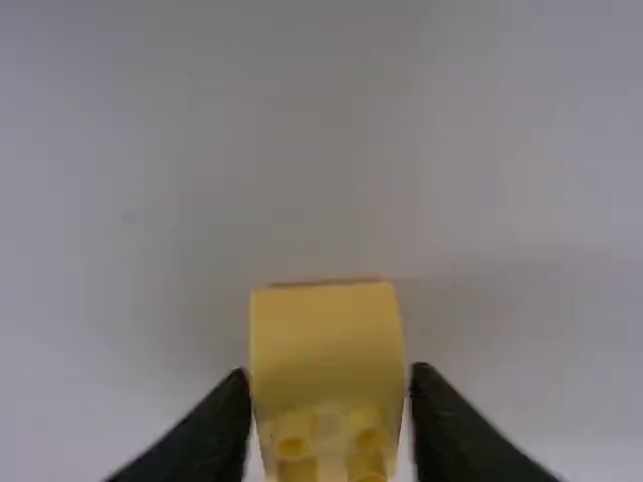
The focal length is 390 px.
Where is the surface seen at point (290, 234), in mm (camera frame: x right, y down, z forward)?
(-9, -2, 87)

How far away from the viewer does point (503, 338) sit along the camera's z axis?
10.5cm

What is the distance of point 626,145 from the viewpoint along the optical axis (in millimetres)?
82

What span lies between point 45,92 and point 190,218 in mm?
34

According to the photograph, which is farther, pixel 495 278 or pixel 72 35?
pixel 495 278

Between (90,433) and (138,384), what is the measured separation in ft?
0.087

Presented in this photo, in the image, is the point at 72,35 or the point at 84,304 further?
the point at 84,304

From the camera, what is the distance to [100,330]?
97 mm

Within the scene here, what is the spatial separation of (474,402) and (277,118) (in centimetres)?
9.8

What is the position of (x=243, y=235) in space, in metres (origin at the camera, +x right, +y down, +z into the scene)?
(-0.019, -0.002, 0.087)

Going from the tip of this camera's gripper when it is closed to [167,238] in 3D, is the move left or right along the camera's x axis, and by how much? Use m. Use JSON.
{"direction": "left", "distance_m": 0.036}

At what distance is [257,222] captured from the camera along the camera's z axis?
8.6cm

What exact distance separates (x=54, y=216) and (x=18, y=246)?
0.040 ft

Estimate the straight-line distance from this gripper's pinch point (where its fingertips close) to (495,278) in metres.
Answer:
0.048

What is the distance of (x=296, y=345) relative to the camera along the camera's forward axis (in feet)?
0.270

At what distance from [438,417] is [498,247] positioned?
0.042m

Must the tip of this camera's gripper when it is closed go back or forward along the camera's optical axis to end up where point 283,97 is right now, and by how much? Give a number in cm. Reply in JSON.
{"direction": "back", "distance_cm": 2.1}

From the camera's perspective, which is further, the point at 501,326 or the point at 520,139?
the point at 501,326

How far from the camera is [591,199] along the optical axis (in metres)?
0.087

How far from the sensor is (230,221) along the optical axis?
8.5 cm

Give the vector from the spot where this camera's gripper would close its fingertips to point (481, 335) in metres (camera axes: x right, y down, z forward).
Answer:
(0.040, -0.010, 0.010)

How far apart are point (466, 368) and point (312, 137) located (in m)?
0.077

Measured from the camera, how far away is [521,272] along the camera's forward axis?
96 millimetres

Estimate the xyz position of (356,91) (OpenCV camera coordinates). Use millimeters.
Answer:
(5, -29, 74)

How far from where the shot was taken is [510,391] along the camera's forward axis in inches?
4.54
